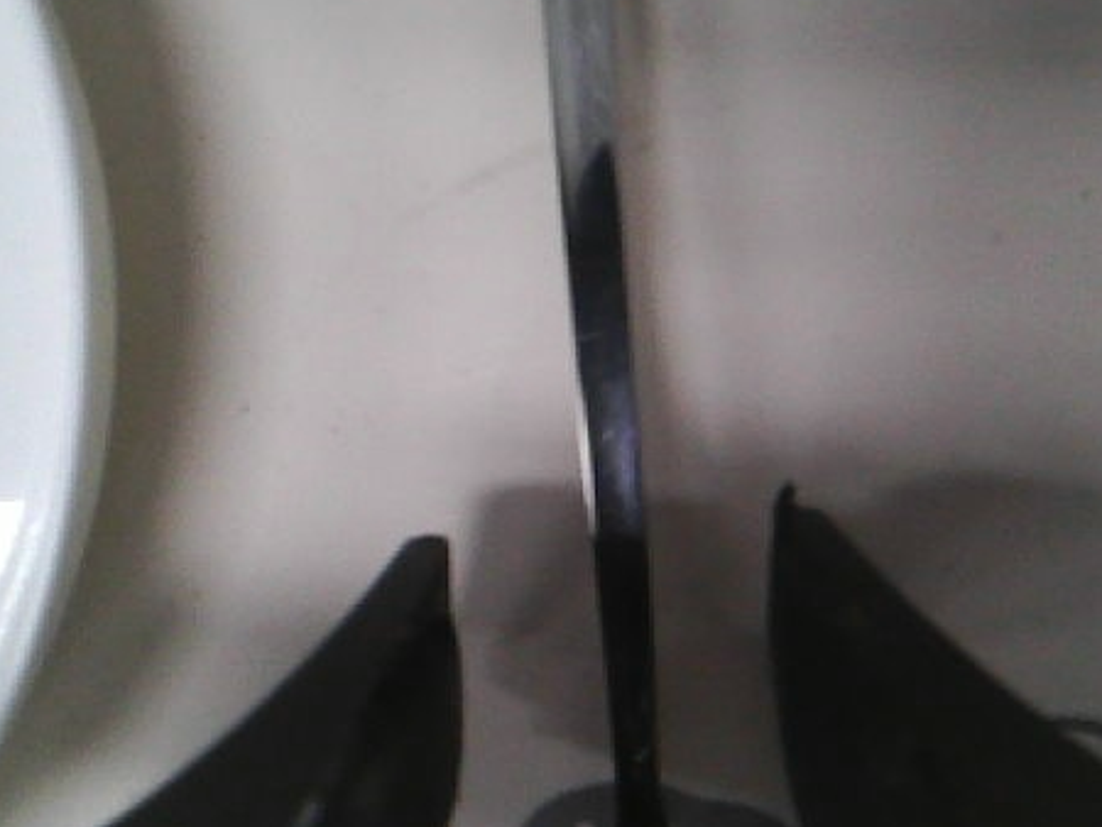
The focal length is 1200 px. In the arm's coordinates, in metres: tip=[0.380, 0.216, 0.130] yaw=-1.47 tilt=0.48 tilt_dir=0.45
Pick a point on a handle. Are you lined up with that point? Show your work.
Handle: at (584, 167)
Spot straight below the gripper: (643, 596)
Error right in the image ~ -0.004 m
Error up in the image ~ 0.046 m
Image right, in the arm's axes = (cos(yaw), sin(yaw)) = (cos(-1.47), sin(-1.47)) = (0.101, -0.995)
Image up, in the arm's axes = (-sin(yaw), cos(yaw)) = (0.995, 0.101)
Move = error right * image right + error up * image up = -0.004 * (0.101, -0.995) + 0.046 * (0.995, 0.101) = (0.045, 0.009) m
Target = tip + move = (0.380, 0.216) + (0.045, 0.009) = (0.425, 0.225) m
Distance to move = sqrt(0.045**2 + 0.009**2) = 0.046 m
Lined up (within 0.02 m)? 0.046 >= 0.02, so no
